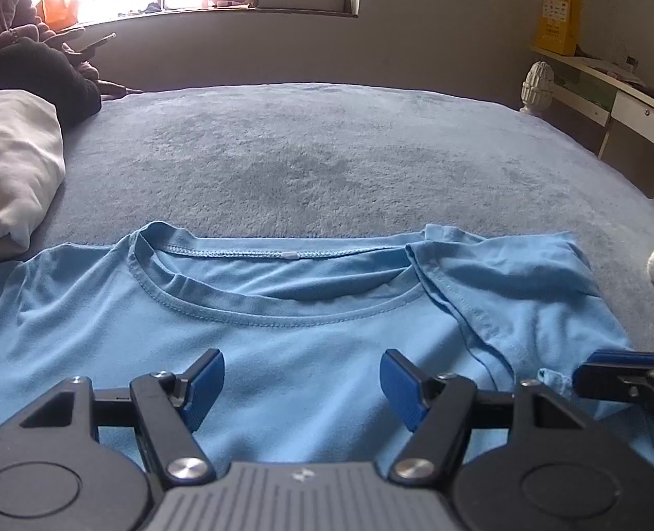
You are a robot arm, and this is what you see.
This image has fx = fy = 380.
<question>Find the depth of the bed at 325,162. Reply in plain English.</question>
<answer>About 381mm from the camera.</answer>
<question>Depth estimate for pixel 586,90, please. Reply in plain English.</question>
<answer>Roughly 1067mm.</answer>
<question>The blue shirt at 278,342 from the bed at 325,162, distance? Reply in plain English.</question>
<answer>I'd say 236mm.</answer>
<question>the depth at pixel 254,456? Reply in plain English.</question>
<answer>145mm, roughly.</answer>
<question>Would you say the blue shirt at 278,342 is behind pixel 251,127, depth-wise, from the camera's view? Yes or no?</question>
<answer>No</answer>
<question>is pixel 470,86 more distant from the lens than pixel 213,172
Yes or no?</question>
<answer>Yes</answer>
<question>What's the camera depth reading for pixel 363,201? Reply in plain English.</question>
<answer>329mm from the camera.</answer>
